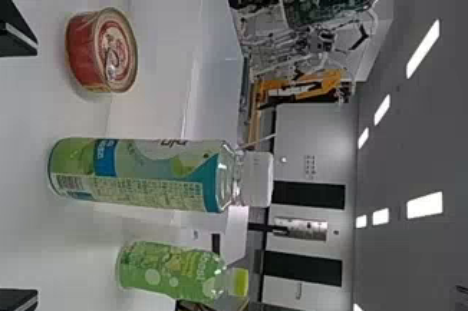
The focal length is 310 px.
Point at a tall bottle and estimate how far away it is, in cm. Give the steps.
Pixel: (139, 175)
Opposite edges: (49, 171), (271, 178)
Span in pixels = √((271 - 49)² + (178 - 171)²) = 222 px
Real span ≈ 18.7 cm
Distance = focal length × real span / span in pixels = 310 × 18.7 / 222 = 26.1 cm
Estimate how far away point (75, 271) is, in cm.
31.6
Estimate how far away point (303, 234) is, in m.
9.575
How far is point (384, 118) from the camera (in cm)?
680.3
